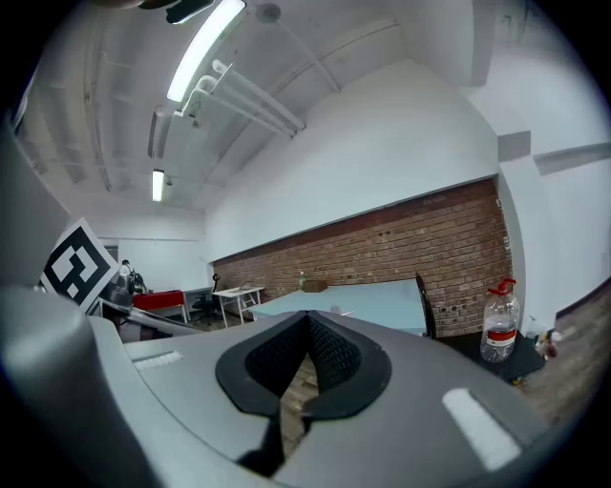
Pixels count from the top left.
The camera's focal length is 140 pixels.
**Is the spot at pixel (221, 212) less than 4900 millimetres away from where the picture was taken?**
yes

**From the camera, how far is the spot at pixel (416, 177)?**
It's roughly 90.1 centimetres from the lens.

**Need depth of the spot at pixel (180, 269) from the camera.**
That's 325.9 centimetres.

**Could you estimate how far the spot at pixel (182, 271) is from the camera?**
328.8 centimetres or so.

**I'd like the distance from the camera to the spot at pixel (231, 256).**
Estimated at 300.3 centimetres.

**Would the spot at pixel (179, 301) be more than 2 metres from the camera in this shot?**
yes

